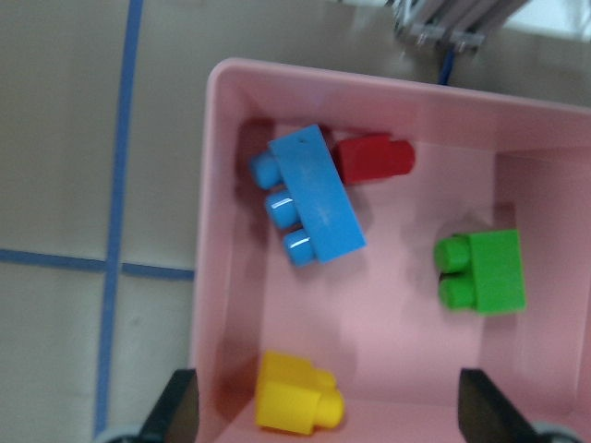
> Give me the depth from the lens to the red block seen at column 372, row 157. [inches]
13.3 in
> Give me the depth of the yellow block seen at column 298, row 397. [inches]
12.0 in
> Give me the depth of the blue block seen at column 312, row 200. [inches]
12.6 in
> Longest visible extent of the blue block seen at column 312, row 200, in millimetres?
99 mm
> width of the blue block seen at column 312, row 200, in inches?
2.3 in
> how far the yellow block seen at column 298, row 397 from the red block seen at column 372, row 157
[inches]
7.4 in
